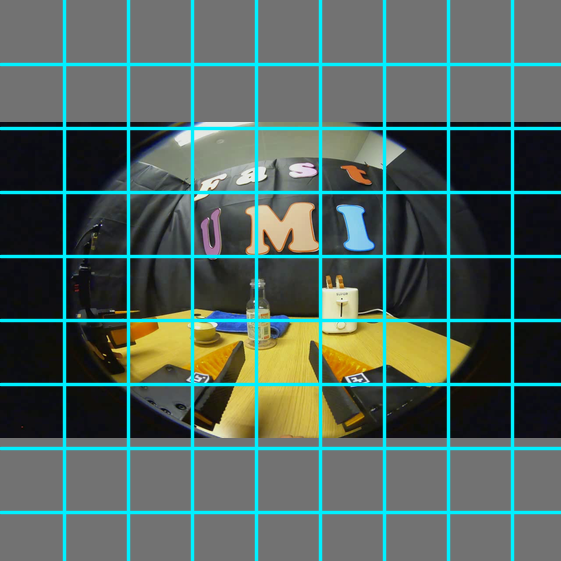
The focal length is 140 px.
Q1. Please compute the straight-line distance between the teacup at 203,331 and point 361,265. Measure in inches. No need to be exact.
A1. ~28 inches

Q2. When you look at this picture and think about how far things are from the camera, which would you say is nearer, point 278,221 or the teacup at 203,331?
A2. The teacup at 203,331, it seems.

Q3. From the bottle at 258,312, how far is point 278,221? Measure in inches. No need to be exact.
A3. I get 21 inches.

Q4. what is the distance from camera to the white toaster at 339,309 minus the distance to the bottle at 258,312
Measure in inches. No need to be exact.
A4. Around 3 inches, I think.

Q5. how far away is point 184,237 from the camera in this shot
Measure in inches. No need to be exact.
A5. I'd estimate 31 inches.

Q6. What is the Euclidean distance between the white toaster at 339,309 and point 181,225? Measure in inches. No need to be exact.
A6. They're about 47 inches apart.

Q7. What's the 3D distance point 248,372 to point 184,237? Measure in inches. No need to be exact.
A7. Straight line: 41 inches.

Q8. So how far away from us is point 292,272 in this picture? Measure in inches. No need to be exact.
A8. The camera is 26 inches from point 292,272.

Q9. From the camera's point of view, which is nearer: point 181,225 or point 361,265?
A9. Point 361,265 is closer.

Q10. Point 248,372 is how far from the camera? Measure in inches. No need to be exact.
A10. Point 248,372 sits about 9 inches away.

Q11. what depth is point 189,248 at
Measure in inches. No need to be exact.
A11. 31 inches, roughly.

